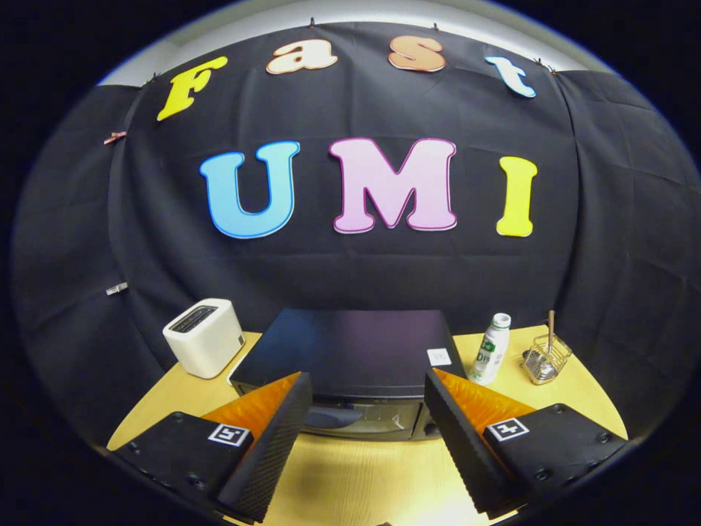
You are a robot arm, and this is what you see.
- Guess how far pixel (454, 447) is from the lens.
- Around 6.9 centimeters
- Depth to pixel (429, 113), please.
- Around 56.8 centimeters
- what depth is pixel (384, 385) at
- Around 26.4 centimeters
